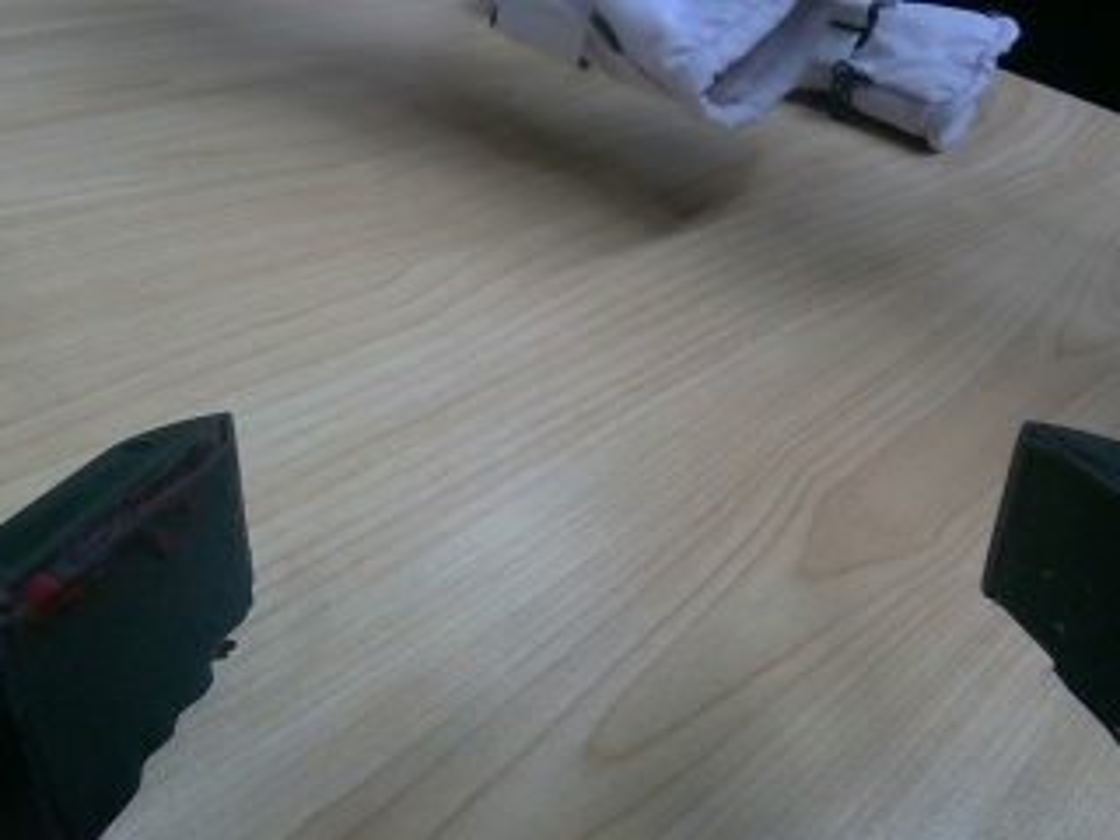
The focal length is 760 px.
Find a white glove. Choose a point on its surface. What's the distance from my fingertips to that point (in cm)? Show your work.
Where the fingertips would meet: at (611, 471), depth ≈ 11.4 cm
White glove: at (915, 78), depth ≈ 30.5 cm
Ahead = object depth - fingertip depth = 30.5 - 11.4 = 19.1 cm
Right of the fingertips ≈ 13.9 cm
Down from the fingertips ≈ -14.6 cm
Distance = √(ahead² + right² + down²) = √(19.1² + 13.9² + (-14.6)²) = 27.8 cm
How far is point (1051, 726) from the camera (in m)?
0.14
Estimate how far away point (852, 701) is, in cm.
13.4
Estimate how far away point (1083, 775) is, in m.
0.13
